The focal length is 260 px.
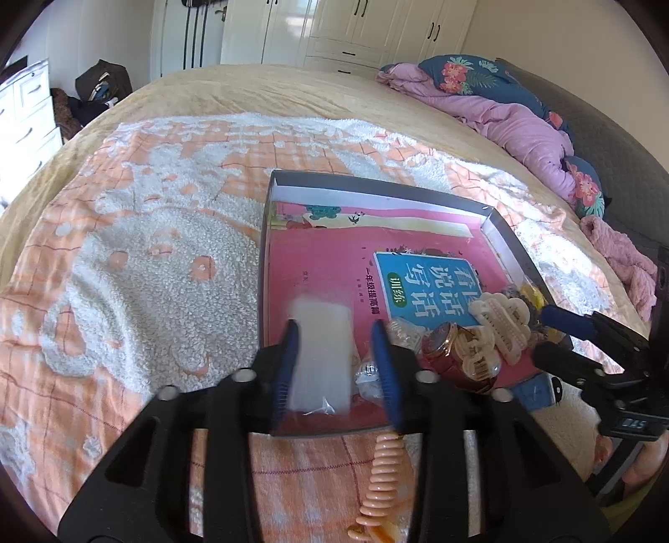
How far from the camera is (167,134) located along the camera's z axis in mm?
330

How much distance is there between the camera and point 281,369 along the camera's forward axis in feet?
0.275

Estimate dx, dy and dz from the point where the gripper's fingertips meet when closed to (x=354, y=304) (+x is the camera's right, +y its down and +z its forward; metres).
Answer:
(0.016, -0.005, 0.068)

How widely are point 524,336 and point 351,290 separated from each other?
16.5 cm

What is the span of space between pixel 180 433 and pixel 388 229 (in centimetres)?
25.4

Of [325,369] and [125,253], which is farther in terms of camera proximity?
[125,253]

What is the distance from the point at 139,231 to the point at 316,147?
0.918 feet

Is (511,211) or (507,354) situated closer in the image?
(507,354)

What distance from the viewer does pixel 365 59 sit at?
1873 millimetres

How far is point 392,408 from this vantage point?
0.070 metres

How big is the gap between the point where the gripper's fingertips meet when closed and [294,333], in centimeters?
2.9

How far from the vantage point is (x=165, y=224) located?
21.0 cm

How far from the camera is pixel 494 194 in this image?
1.311ft

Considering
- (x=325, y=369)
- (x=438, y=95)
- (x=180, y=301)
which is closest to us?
(x=325, y=369)

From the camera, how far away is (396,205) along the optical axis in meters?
0.287

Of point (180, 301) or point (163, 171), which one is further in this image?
point (163, 171)

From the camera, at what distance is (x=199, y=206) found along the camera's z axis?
0.233m

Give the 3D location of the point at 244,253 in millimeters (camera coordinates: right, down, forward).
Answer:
(-76, -11, 210)

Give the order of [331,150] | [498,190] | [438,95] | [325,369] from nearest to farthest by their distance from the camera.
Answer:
[325,369], [331,150], [498,190], [438,95]

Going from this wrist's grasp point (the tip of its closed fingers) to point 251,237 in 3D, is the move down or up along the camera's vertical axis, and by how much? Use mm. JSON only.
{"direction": "up", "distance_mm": 62}

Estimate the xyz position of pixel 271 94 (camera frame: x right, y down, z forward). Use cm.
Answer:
(-17.4, -48.3, 58.9)

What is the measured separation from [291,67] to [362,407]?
4.985 feet

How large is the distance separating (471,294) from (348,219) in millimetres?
150

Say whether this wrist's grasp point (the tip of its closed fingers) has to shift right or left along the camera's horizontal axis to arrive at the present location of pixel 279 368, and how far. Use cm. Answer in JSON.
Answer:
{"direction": "left", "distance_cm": 1.9}

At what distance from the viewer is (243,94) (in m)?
0.561

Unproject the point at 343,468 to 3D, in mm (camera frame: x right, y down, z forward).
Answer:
(6, 121, 119)

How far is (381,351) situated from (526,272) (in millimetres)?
275
